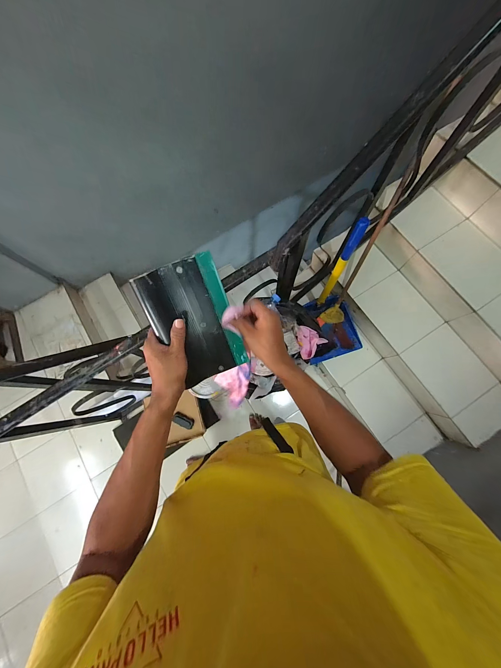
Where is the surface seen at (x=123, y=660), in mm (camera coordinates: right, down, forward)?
(-88, 226, 169)

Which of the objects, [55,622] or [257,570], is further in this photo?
[55,622]

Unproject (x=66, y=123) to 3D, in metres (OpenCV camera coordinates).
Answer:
(-0.992, -1.138, 1.327)

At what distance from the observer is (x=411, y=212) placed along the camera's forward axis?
1076 millimetres

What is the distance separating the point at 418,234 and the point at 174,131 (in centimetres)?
167.2

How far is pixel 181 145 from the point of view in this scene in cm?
175.2

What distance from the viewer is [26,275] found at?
1528 mm

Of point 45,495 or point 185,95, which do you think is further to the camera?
point 185,95

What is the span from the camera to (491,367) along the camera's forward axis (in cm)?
102.5

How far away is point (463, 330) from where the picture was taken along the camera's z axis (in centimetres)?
103.4

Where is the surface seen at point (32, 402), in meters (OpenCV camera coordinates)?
(-0.606, 0.189, 0.682)

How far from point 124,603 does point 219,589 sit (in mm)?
86

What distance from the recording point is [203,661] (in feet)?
0.515

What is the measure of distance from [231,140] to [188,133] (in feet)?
1.064

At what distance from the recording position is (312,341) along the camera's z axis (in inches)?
35.11

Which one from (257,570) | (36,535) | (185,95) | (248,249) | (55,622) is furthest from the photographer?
(248,249)

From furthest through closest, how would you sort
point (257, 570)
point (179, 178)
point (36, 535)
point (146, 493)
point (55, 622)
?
point (179, 178)
point (36, 535)
point (146, 493)
point (55, 622)
point (257, 570)

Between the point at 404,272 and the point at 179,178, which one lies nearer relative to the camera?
the point at 404,272

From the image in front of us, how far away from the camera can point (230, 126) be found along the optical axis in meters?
1.779

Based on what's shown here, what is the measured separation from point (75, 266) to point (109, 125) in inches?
35.52

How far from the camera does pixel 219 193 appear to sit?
2133 millimetres

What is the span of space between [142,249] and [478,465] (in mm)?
2468

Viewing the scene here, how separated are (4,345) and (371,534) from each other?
6.775 ft
